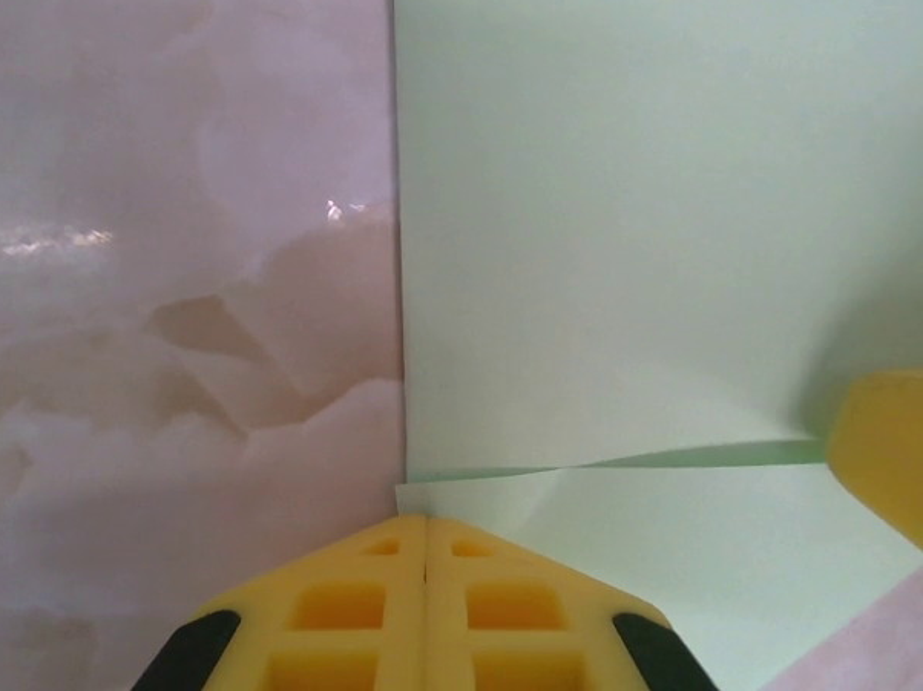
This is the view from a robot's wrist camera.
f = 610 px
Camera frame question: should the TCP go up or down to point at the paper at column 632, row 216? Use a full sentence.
Aiming the end effector at the paper at column 632, row 216 requires, in the camera image, a move up.

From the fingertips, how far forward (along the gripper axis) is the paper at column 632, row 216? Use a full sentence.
The fingertips would come level with the paper at column 632, row 216 after a forward move of 2.6 cm.

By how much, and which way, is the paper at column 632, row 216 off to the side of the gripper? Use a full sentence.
Taken left-right from the claw, the paper at column 632, row 216 is located 3.3 cm to the right.

